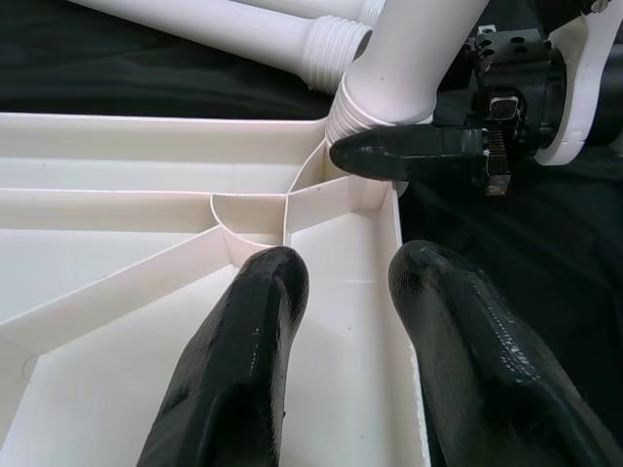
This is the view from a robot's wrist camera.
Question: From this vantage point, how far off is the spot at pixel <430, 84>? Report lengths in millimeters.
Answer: Approximately 166 mm

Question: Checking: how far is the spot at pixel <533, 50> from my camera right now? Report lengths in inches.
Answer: Approximately 7 in

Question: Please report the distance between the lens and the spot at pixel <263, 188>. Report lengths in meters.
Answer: Approximately 0.22 m

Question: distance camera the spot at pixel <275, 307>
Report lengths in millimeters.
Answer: Approximately 72 mm

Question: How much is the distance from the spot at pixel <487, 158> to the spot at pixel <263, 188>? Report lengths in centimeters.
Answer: Approximately 11 cm

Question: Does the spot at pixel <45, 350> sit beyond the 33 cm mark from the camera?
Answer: No

